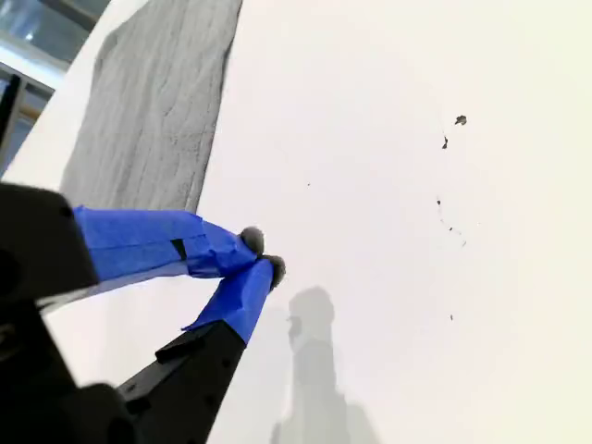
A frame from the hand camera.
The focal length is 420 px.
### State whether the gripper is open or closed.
The gripper is closed, or very nearly so.

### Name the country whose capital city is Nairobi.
Kenya

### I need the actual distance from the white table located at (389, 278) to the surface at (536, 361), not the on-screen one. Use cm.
3.0cm

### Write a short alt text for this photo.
A robot gripper wrapped in blue tape hovers over a white surface with a grey cloth nearby.

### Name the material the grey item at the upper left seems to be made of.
Fabric

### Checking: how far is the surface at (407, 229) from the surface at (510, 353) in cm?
3.0cm

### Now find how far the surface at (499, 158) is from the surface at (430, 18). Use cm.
4.1cm

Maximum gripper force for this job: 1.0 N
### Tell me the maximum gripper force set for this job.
The maximum gripper force is set to 1.0 N.

